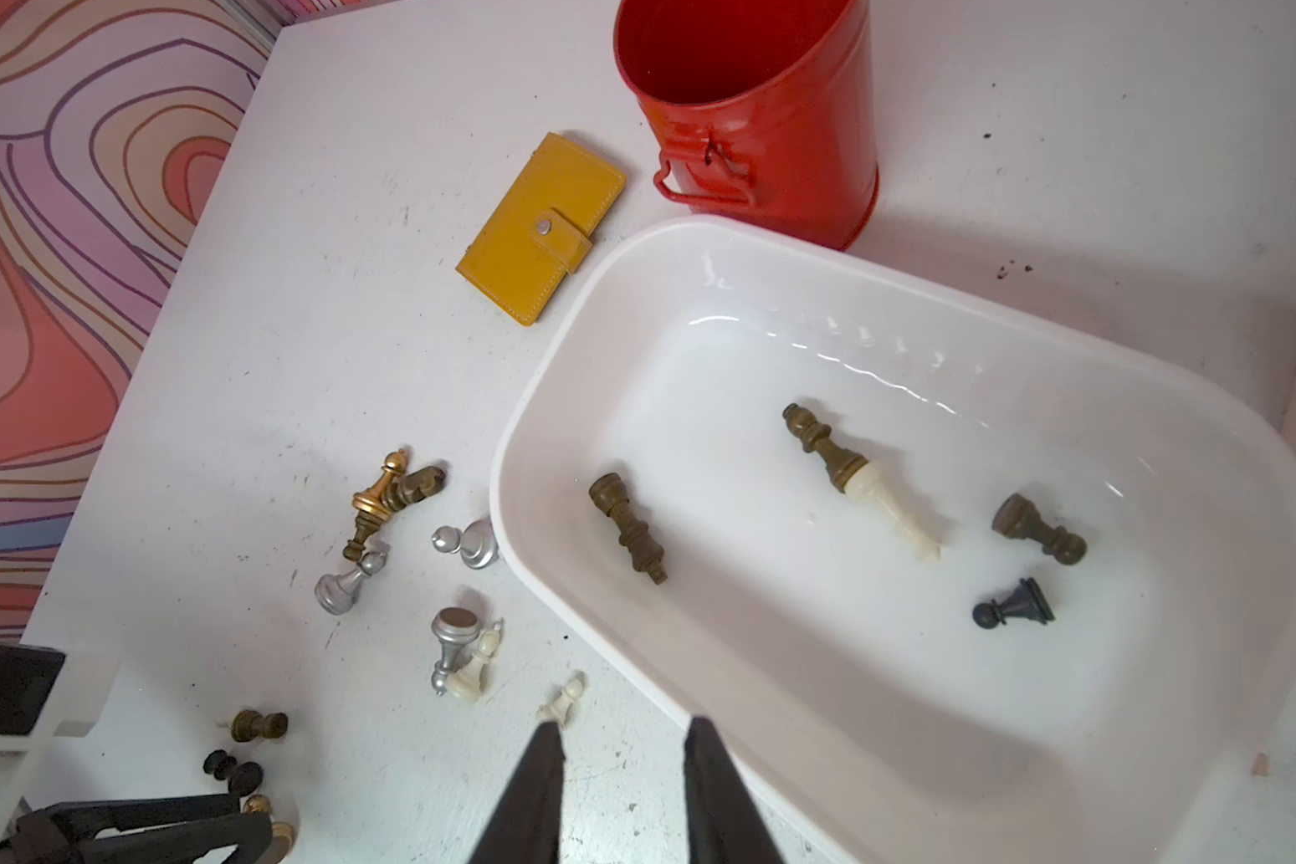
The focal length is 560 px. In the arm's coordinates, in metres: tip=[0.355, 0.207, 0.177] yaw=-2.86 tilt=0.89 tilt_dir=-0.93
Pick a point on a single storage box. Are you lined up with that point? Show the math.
Single storage box: at (851, 709)
Spot straight below the gripper: (785, 687)
Error right in the picture ≈ 0.025 m
Error up in the picture ≈ -0.006 m
Picture right, in the arm's axes = (cos(yaw), sin(yaw)) = (cos(-2.86), sin(-2.86)) = (-0.961, -0.278)
Picture up, in the arm's axes = (-sin(yaw), cos(yaw)) = (0.278, -0.961)
Move = error right × picture right + error up × picture up = 0.025 × (-0.961, -0.278) + (-0.006) × (0.278, -0.961) = (-0.026, -0.001) m
Target = tip + move = (0.355, 0.207) + (-0.026, -0.001) = (0.329, 0.206) m
Distance to move = √((-0.026)² + (-0.001)²) = 0.026 m
Lined up (within 0.02 m)? 0.026 ≥ 0.02, so no
